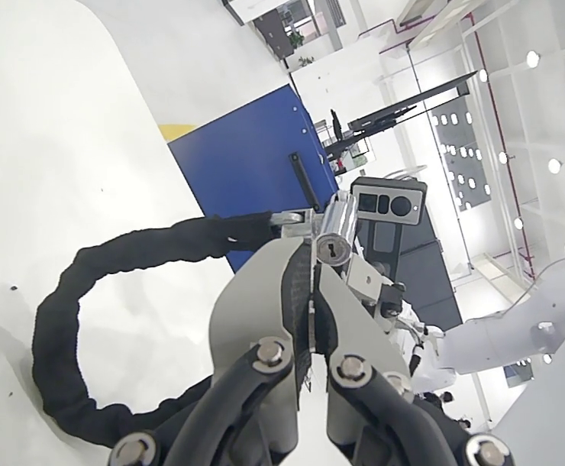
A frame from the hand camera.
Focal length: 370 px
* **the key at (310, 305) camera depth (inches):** 5
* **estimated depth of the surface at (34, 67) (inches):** 15
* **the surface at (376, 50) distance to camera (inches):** 270
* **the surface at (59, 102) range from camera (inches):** 16
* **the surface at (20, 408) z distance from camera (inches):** 9
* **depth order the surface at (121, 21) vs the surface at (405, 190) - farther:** surface at (121, 21)
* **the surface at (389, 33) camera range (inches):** 276
